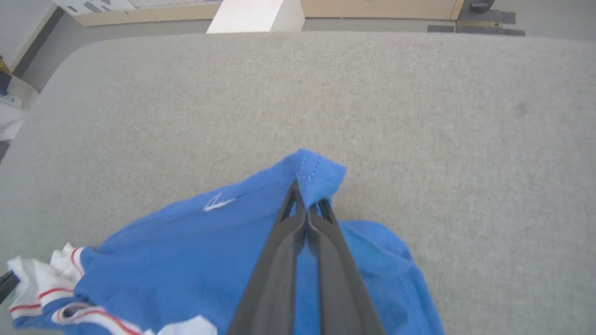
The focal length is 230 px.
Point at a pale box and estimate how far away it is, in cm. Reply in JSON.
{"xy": [254, 14], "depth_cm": 65.9}
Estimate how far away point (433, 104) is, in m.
0.209
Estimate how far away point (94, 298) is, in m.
0.208
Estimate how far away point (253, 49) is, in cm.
30.0
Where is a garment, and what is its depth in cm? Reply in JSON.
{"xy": [186, 251], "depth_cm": 20.8}
